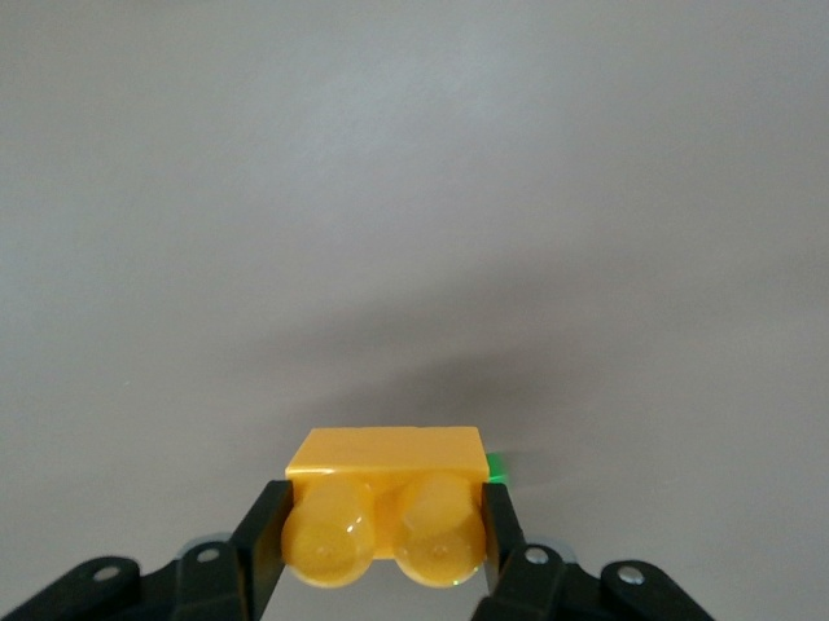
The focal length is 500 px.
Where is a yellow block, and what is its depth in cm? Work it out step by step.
Pixel: (381, 492)
Edge pixels: (294, 506), (478, 506)
Apparent size = 478 - 294 = 184 px
Actual size ≈ 5.3 cm
Depth = focal length · actual size / apparent size = 500 · 5.3 / 184 = 14.4 cm
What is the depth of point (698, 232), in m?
0.381
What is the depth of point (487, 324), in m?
0.394
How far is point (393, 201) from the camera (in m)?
0.372
